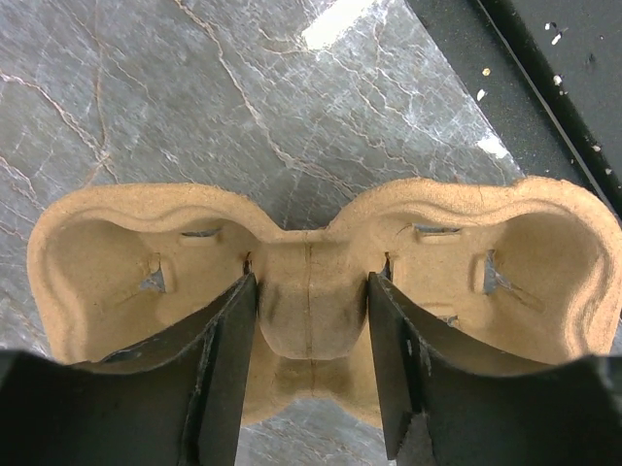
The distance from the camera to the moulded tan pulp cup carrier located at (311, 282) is thirteen centimetres.
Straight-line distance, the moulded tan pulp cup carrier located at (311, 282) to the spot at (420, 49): ten centimetres.
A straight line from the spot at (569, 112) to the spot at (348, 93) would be nine centimetres long.
